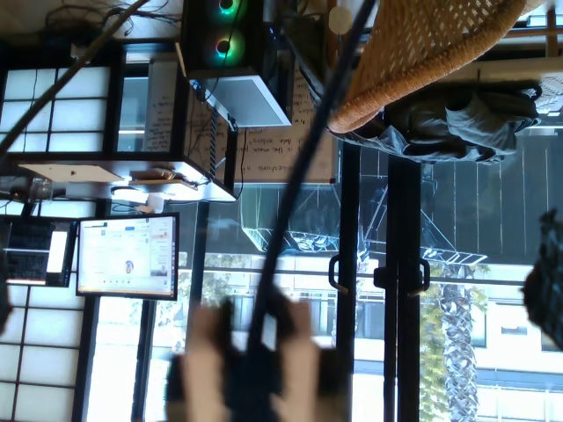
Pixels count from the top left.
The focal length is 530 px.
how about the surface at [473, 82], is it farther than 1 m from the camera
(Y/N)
Y

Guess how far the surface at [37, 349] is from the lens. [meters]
Maybe 2.50 m.

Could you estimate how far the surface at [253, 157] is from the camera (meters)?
It's roughly 2.42 m from the lens.

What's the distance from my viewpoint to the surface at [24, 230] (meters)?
It's about 2.37 m away.

